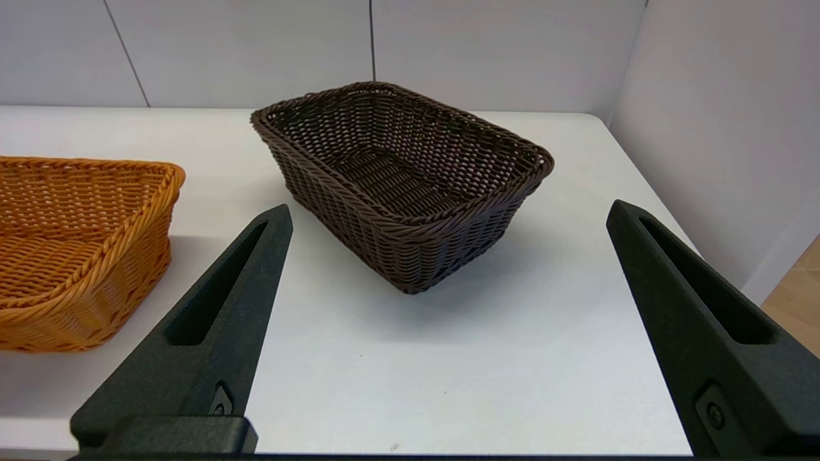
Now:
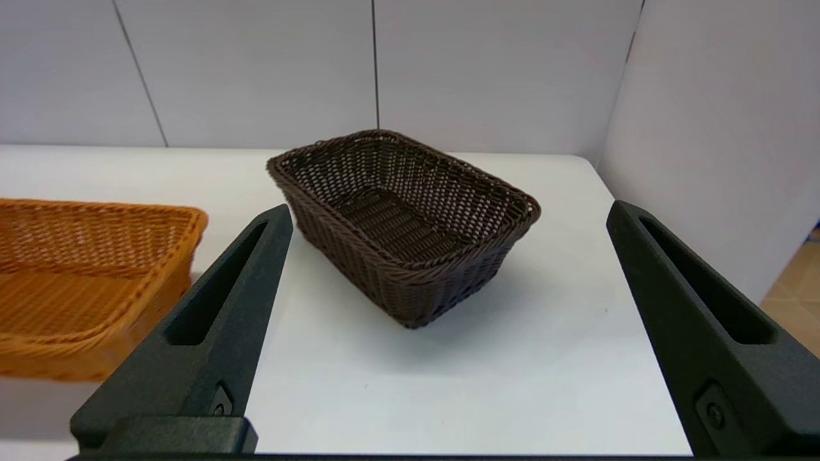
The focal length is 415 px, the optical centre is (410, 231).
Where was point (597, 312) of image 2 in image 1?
[614, 275]
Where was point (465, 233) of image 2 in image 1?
[469, 191]
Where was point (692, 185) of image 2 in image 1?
[718, 138]
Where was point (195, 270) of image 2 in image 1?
[173, 233]
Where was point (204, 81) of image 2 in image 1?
[185, 33]
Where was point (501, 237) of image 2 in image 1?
[511, 190]
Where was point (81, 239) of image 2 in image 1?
[46, 200]
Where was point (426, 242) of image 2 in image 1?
[426, 203]
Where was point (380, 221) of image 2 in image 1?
[376, 180]
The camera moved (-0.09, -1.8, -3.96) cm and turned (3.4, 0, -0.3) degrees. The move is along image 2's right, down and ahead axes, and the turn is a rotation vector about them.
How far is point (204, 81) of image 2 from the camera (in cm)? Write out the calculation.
In image 1: (185, 33)
Lens distortion: small
Without the rotation = (185, 33) rotated by (-3.4, 0, 0.3) degrees = (192, 61)
Shift in y = 61 - 81 = -20 px
Pixels from centre = 61 - 231 = -170 px
Depth = (focal length · move down - pixels from centre · move ahead) / shift = (415 · (-1.8) - (-170) · (-3.96)) / (-20) = (-747 - 673.2) / (-20) = -1420.2 / (-20) = 71.0 cm
